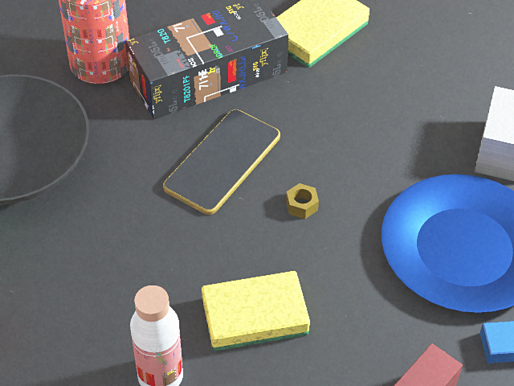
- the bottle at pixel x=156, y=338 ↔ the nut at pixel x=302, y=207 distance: 0.9 ft
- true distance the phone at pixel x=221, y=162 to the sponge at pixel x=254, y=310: 0.7 ft
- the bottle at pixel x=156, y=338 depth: 3.2 ft
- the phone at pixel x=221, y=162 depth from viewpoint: 4.0 ft
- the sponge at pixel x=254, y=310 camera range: 3.6 ft
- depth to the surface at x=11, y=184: 4.0 ft
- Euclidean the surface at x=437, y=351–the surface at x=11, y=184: 1.6 ft
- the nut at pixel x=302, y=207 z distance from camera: 3.9 ft
